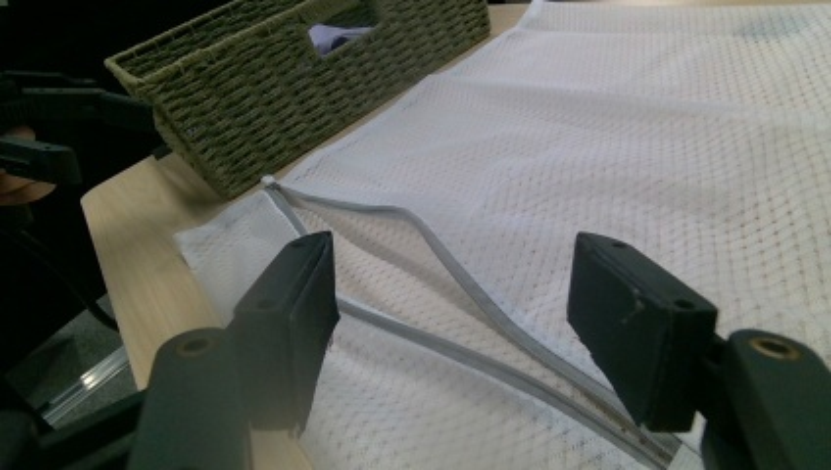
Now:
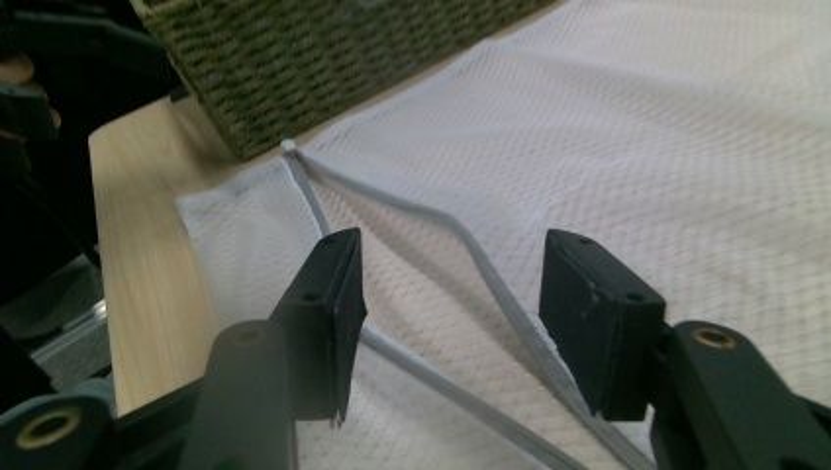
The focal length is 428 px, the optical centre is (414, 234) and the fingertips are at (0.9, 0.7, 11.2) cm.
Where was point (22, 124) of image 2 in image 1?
[55, 171]
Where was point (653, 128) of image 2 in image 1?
[567, 128]
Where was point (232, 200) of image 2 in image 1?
[223, 231]
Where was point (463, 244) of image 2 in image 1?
[421, 236]
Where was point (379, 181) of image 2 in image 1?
[348, 198]
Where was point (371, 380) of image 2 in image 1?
[356, 345]
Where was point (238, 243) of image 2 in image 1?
[233, 264]
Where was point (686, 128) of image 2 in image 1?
[591, 125]
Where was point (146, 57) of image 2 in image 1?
[135, 115]
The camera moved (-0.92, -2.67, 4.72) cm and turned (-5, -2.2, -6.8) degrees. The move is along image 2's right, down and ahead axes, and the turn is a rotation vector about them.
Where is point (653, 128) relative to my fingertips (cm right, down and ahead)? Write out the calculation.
Same point in image 1: (567, 128)
Lens distortion: small
Without the rotation = (567, 128) rotated by (5, 2.2, 6.8) degrees = (604, 106)
Parallax in x = 604 - 653 = -49 px
Pixels from centre = 604 - 414 = 190 px
Depth = (focal length * move right - pixels from centre * move ahead) / parallax = (428 * (-0.92) - 190 * 4.72) / (-49) = (-393.76 - 896.8) / (-49) = -1290.56 / (-49) = 26.3 cm
Right of the camera = (x - centre x) * depth / focal length = (653 - 414) * 26.3 / 428 = 14.7 cm
Down from the camera = (y - centre y) * depth / focal length = (128 - 234) * 26.3 / 428 = -6.5 cm
From the fingertips = (right, down, depth) - fingertips = (14.7, -6.5, 26.3) - (0.9, 0.7, 11.2) = (13.8, -7.2, 15.1) cm
Between the fingers? no
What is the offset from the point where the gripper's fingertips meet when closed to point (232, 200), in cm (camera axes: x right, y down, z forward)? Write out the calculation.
Same point in image 1: (223, 231)
Lens distortion: small
Without the rotation = (223, 231) rotated by (5, 2.2, 6.8) degrees = (245, 172)
Parallax in y = 172 - 200 = -28 px
Pixels from centre = 172 - 234 = -62 px
Depth = (focal length * move down - pixels from centre * move ahead) / parallax = (428 * (-2.67) - (-62) * 4.72) / (-28) = (-1142.76 - (-292.64)) / (-28) = -850.12 / (-28) = 30.4 cm
Right of the camera ≈ -13.1 cm
Down from the camera ≈ -2.4 cm
From the fingertips = (right, down, depth) - fingertips = (-13.1, -2.4, 30.4) - (0.9, 0.7, 11.2) = (-14.0, -3.1, 19.2) cm
Between the fingers? no
